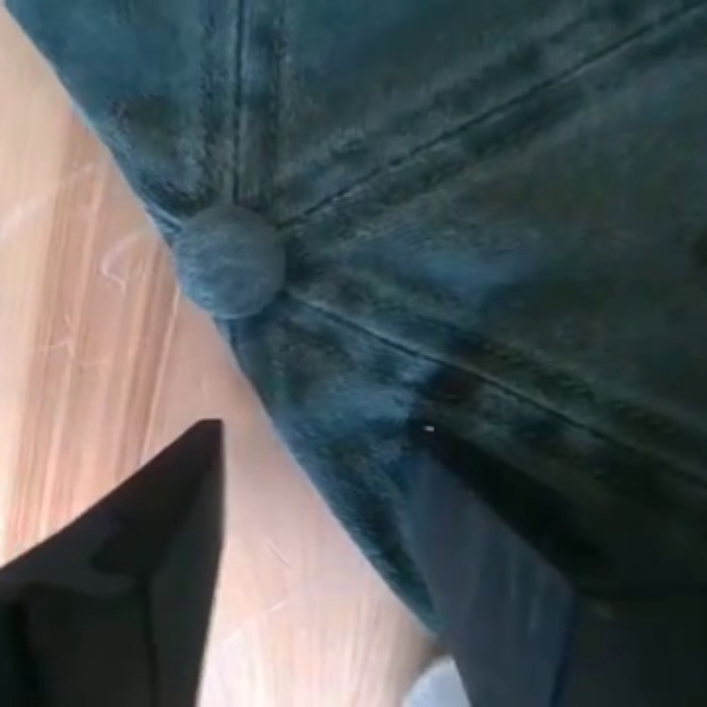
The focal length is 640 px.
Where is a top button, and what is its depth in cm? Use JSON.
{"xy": [228, 246], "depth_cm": 10.2}
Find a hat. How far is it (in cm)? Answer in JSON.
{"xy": [521, 207], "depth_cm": 9.9}
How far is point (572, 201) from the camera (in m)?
0.099
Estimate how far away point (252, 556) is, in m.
0.120
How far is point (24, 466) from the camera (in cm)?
11.9
